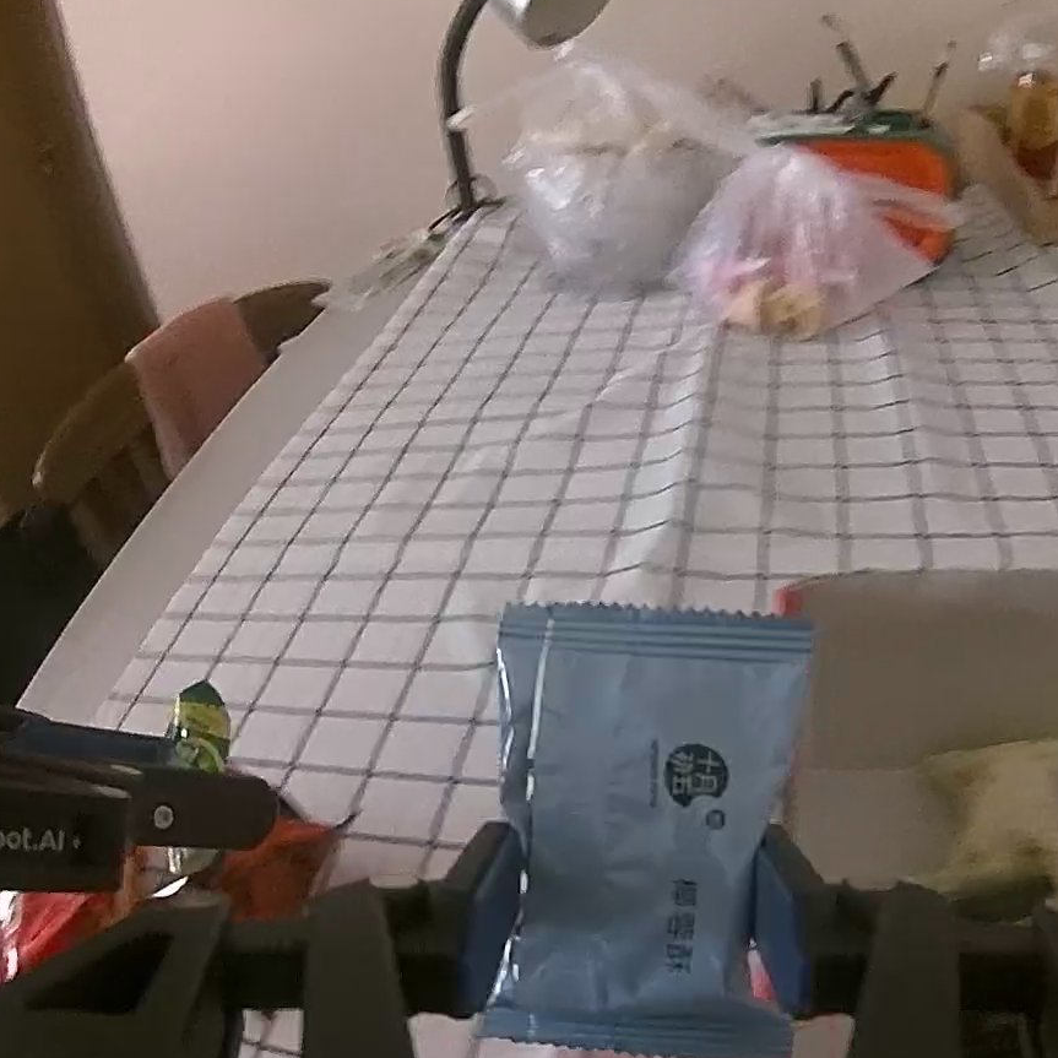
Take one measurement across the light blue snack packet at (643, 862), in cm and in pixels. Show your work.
Actual size ≈ 7.3 cm
Opposite edges: (634, 1053), (656, 610)
Size in pixels = √((656 − 634)² + (1053 − 610)²) = 444 px
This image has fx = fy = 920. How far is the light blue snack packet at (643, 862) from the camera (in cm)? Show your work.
Depth = focal length × actual size ÷ size in pixels = 920 × 7.3 ÷ 444 = 15.1 cm
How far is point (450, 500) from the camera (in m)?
0.620
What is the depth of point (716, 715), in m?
0.144
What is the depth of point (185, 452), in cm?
97.3
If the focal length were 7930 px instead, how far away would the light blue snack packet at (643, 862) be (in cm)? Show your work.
Depth = focal length × actual size ÷ size in pixels = 7930 × 7.3 ÷ 444 = 130.4 cm
